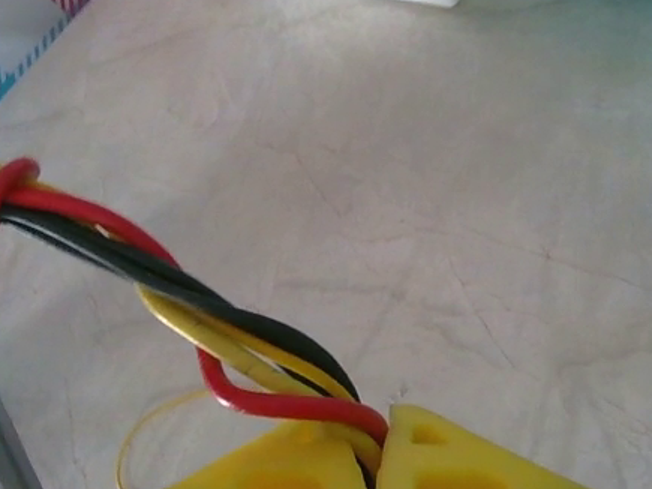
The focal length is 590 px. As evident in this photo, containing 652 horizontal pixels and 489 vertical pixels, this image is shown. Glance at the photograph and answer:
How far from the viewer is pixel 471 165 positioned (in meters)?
0.292

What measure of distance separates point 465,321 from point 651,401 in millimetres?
79

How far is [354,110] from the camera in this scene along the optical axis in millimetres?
347

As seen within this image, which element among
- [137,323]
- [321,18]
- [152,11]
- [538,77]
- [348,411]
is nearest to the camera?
[348,411]

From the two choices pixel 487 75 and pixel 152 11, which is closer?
pixel 487 75

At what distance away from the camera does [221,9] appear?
465 millimetres

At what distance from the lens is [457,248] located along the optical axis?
0.906 ft

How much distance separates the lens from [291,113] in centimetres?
37.2

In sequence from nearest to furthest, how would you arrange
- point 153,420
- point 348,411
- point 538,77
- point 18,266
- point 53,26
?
1. point 348,411
2. point 538,77
3. point 153,420
4. point 18,266
5. point 53,26

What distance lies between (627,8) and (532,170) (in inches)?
4.04

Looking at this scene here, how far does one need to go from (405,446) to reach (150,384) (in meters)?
0.281

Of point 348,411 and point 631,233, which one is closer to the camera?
point 348,411

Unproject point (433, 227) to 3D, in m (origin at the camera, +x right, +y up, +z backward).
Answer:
(0.053, 0.009, -0.287)

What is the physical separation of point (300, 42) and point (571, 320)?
0.262m

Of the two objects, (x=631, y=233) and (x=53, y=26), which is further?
(x=53, y=26)

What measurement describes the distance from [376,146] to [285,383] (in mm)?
256

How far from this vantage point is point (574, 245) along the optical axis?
24.9 cm

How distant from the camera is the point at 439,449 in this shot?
0.252 ft

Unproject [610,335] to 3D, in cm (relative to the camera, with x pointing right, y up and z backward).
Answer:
(11.3, -3.6, -22.7)

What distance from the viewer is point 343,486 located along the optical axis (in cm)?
6.9

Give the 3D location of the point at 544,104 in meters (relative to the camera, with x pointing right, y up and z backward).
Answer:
(0.110, 0.070, -0.285)

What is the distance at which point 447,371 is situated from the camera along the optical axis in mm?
254

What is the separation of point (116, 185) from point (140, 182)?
0.024m
